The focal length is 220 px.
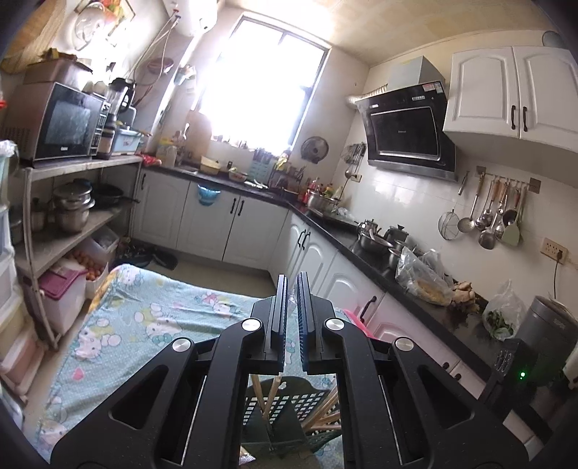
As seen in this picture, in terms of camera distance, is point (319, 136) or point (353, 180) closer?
point (353, 180)

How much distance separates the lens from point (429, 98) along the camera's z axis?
90.3 centimetres

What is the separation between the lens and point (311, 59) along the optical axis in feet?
6.72

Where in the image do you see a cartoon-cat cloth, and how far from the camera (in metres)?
(145,310), 0.416 metres

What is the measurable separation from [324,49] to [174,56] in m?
1.73

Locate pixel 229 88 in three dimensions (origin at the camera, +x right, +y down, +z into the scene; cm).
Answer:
(-61.1, -147.4, 192.9)

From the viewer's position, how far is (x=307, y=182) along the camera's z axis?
2.27 metres

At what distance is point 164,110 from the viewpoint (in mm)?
1611

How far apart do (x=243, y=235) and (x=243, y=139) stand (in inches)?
40.99

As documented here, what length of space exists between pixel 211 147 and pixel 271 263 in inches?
49.33

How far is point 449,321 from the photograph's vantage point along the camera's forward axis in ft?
1.63

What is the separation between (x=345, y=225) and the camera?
55.71 inches

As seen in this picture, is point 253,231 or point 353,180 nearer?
point 253,231

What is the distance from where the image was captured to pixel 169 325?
414 millimetres

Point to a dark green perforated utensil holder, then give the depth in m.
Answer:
(289, 404), 0.247 m

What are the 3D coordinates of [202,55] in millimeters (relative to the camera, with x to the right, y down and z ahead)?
(-877, -1779, 1609)

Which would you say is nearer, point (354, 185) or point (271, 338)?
point (271, 338)

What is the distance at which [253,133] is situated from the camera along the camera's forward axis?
2144 mm

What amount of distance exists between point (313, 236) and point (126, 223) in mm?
1420
